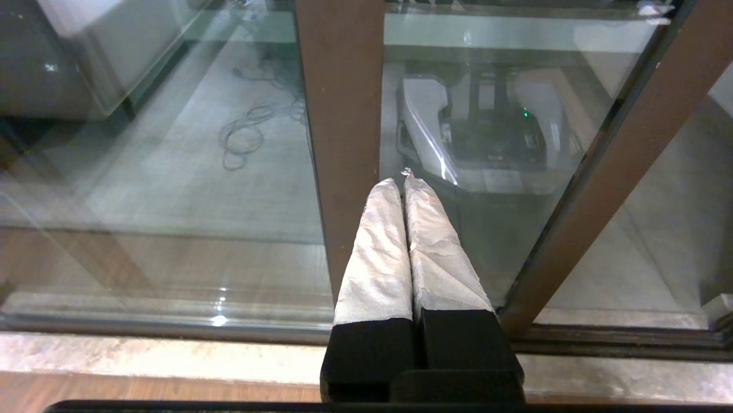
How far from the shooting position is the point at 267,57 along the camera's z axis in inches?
16.66

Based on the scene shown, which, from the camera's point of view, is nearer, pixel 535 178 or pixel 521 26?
pixel 521 26

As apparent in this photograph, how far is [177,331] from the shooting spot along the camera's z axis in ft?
3.434

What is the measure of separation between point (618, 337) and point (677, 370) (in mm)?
133

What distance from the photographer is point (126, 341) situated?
3.428 feet

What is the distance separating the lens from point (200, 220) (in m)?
0.691

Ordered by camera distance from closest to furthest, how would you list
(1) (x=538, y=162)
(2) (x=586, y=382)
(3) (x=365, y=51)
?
(3) (x=365, y=51) → (1) (x=538, y=162) → (2) (x=586, y=382)

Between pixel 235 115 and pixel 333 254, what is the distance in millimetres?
270

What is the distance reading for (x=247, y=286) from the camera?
2.922 ft

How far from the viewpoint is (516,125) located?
1.619 ft

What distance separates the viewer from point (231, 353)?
3.363 feet

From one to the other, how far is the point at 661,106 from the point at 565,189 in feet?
0.577

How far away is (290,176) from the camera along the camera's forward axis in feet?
1.930

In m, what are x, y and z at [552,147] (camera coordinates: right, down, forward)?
(0.260, -0.089, 0.520)

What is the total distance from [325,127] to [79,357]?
107.3 cm

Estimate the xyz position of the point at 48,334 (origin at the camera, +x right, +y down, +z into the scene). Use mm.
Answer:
(-898, 349, 1044)

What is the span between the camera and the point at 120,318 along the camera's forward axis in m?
1.045

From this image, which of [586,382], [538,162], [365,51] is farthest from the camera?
[586,382]

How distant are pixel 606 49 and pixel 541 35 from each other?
0.249ft

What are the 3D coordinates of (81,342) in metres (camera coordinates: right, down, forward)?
(-0.799, 0.369, 1.035)

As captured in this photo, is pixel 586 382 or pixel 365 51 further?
pixel 586 382

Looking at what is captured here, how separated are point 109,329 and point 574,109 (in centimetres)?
124.2
